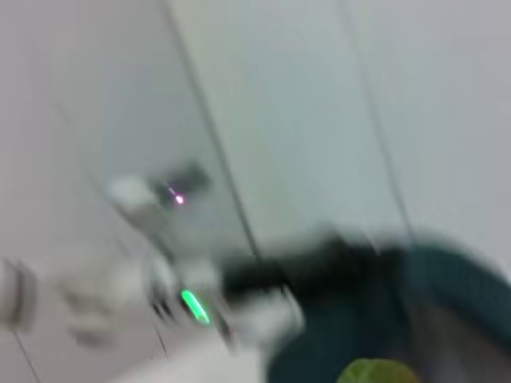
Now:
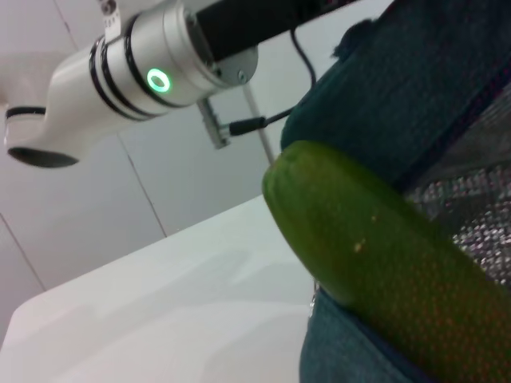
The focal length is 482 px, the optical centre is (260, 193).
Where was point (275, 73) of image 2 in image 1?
[256, 176]
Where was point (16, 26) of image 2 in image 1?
[24, 125]
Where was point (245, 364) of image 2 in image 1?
out of view
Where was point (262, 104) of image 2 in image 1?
[243, 194]
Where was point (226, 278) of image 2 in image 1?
out of view
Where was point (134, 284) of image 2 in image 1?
out of view
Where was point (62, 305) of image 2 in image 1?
out of view
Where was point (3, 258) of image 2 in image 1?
out of view
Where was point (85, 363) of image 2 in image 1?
out of view
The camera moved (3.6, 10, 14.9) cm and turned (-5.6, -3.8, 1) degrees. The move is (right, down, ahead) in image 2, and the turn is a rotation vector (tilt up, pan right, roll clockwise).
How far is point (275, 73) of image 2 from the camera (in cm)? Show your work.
Match in image 1: (256, 176)
Lens distortion: small
Without the rotation = (256, 176) rotated by (5.6, 3.8, -1) degrees = (287, 128)
Shift in y = 128 - 73 = 55 px
Pixels from centre = 128 - 193 = -65 px
Depth = (focal length · move down - pixels from centre · move ahead) / shift = (482 · 10 - (-65) · 14.9) / 55 = (4820 - (-968.5)) / 55 = 5788.5 / 55 = 105.2 cm
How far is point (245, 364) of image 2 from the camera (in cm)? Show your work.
Match in image 1: out of view, so can't triangulate
Estimated depth ≈ 38.2 cm
